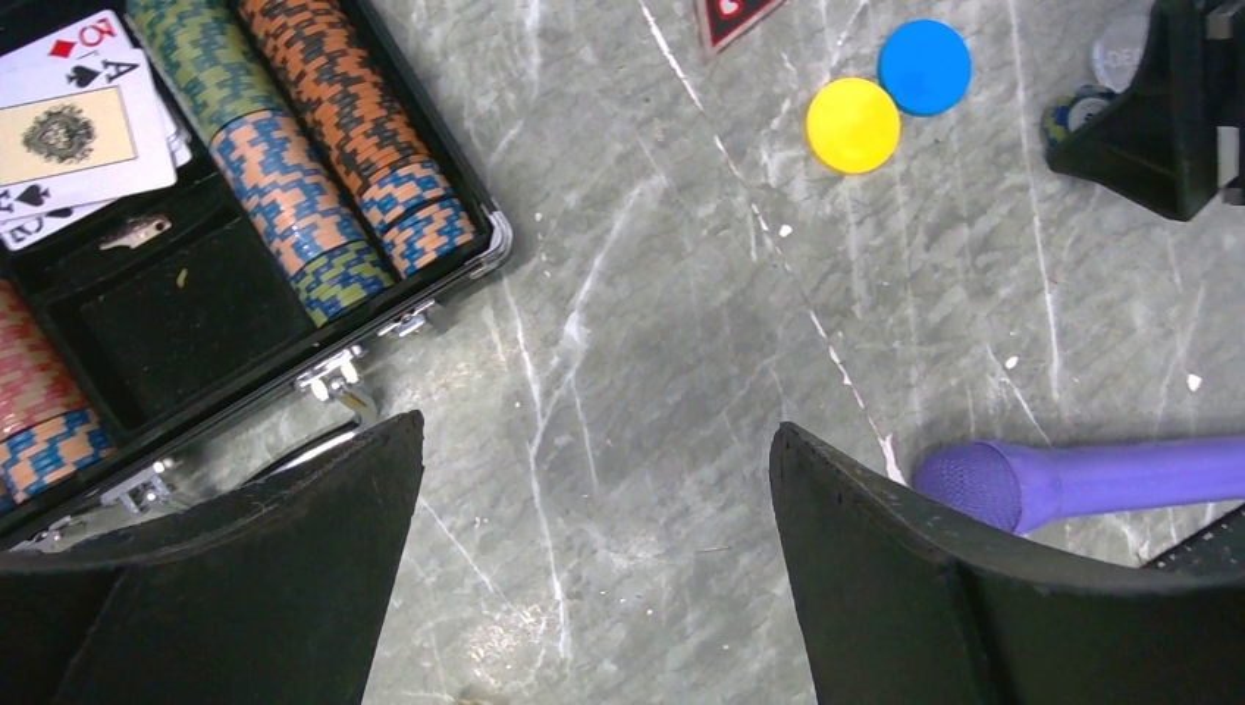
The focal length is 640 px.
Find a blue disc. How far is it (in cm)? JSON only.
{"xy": [927, 62], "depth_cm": 33.2}
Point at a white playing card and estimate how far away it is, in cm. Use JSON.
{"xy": [84, 146], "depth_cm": 27.9}
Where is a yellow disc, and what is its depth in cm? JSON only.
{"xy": [853, 113], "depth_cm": 32.8}
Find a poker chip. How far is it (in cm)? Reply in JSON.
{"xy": [53, 448], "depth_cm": 26.2}
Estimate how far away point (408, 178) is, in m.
0.27
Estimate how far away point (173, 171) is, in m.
0.28
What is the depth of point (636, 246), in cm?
32.5
